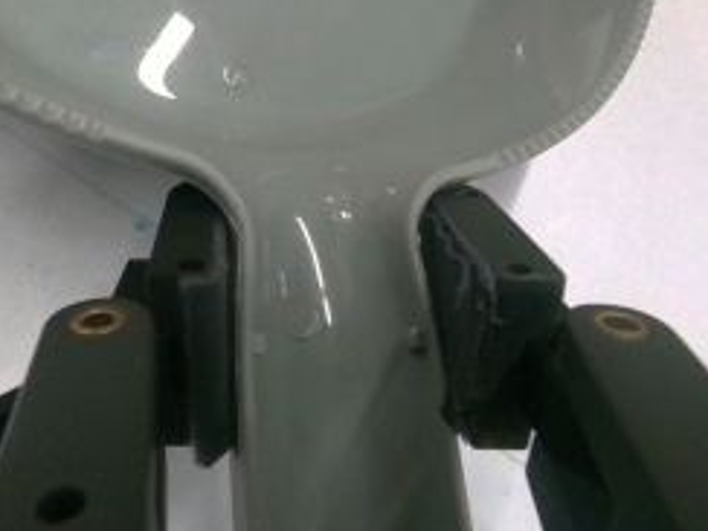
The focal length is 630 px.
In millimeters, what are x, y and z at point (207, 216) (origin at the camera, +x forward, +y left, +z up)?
(92, 22, 7)

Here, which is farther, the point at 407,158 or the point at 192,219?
the point at 407,158

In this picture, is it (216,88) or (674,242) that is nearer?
(216,88)

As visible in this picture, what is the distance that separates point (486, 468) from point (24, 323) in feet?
0.326

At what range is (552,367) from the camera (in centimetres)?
8.3

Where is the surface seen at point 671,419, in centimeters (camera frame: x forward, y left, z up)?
(6.7, -3.2, -1.6)

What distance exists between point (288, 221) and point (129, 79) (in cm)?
4.1

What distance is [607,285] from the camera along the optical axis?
0.533 ft

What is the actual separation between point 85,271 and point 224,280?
1.70 inches

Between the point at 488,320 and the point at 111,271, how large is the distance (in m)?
0.069

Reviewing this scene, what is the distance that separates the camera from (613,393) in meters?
0.070

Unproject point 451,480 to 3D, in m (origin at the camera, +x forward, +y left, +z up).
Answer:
(0.083, -0.012, -0.028)

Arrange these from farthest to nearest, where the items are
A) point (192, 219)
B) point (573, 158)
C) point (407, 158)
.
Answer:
point (573, 158) → point (407, 158) → point (192, 219)

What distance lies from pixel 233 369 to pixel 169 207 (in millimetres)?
28

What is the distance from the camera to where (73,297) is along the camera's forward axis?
0.109 m

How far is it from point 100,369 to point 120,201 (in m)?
0.058

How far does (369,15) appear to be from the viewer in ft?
0.442

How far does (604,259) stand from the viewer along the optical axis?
0.164m

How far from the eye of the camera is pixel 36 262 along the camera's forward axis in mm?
107

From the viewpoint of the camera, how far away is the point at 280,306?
0.300 feet

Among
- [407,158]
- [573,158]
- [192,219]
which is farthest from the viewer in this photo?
[573,158]

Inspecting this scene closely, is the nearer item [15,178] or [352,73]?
[15,178]

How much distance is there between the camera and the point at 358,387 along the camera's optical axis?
8.9cm
